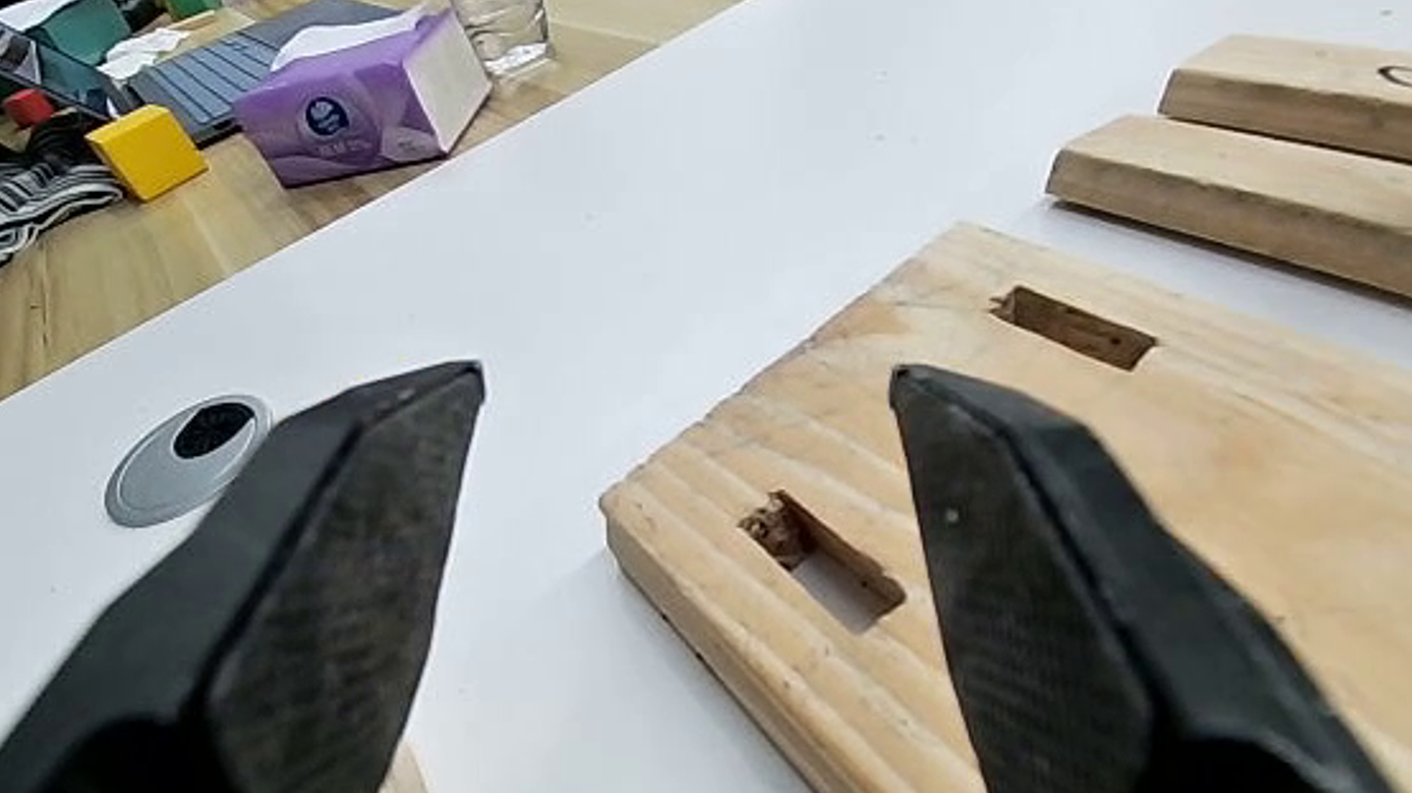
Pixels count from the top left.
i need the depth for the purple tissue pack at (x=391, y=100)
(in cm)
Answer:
43.9
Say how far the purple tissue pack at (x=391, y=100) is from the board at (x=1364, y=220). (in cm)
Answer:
42.6
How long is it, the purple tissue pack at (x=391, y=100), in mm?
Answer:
143
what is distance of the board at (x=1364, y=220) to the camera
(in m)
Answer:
0.205
